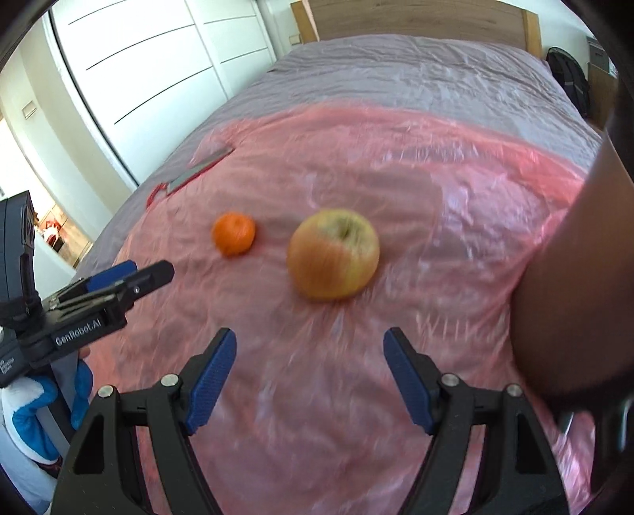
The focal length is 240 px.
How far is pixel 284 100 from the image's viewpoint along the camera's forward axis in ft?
1.79

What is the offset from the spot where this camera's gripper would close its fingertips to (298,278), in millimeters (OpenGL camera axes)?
(-9, 27, -55)

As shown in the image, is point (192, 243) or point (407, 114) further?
point (407, 114)

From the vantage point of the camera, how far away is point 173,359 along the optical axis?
0.18 m

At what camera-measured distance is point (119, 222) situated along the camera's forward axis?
416 millimetres

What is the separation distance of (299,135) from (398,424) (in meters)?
0.37

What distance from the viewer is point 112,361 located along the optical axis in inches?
7.84

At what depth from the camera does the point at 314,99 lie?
0.47 m

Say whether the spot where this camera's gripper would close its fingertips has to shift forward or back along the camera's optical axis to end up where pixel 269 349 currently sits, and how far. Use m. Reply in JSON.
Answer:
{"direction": "forward", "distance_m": 0.044}

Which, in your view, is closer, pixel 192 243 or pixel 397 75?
pixel 192 243

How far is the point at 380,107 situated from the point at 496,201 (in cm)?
24.3

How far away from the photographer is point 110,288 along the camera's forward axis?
0.11m

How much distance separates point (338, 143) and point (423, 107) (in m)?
0.23

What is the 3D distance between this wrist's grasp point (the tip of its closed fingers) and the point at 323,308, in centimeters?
5.9

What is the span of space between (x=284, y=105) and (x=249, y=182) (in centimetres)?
36.0

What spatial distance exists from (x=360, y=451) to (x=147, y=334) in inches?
8.95

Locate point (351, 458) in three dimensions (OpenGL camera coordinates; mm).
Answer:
(26, -118, -114)

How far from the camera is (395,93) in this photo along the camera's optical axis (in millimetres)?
413

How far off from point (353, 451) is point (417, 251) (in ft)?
0.50

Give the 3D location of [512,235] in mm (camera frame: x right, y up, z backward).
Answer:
(183, 28, -162)

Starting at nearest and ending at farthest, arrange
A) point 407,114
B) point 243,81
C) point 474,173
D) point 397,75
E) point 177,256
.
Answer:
1. point 474,173
2. point 177,256
3. point 407,114
4. point 397,75
5. point 243,81

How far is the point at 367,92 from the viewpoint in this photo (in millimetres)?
438

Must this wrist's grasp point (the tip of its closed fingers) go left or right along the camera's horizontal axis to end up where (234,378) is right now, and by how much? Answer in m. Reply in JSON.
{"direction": "left", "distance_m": 0.058}

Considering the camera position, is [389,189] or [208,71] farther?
[208,71]

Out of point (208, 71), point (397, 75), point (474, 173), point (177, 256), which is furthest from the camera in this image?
point (208, 71)

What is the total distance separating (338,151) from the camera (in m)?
0.27

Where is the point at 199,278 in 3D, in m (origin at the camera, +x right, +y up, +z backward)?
(-0.115, -0.013, -0.235)
